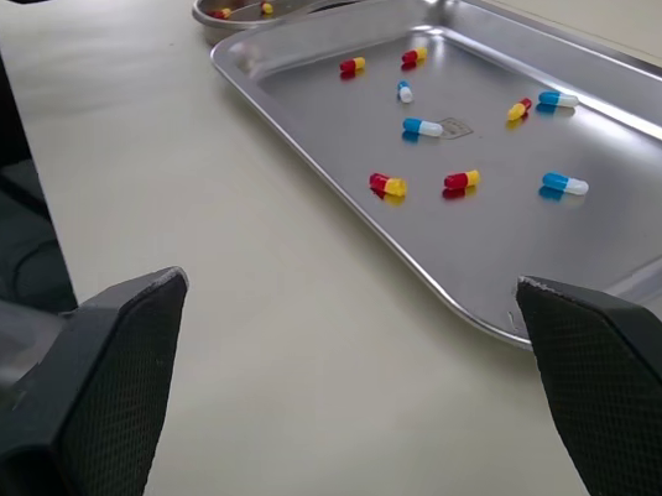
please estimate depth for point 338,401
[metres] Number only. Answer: 0.166
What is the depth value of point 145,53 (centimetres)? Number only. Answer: 39.4
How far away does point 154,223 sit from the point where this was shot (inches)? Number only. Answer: 9.3
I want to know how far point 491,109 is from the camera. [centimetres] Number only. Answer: 29.8
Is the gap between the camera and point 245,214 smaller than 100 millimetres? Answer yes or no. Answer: no
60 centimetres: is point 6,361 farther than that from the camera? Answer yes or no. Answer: no
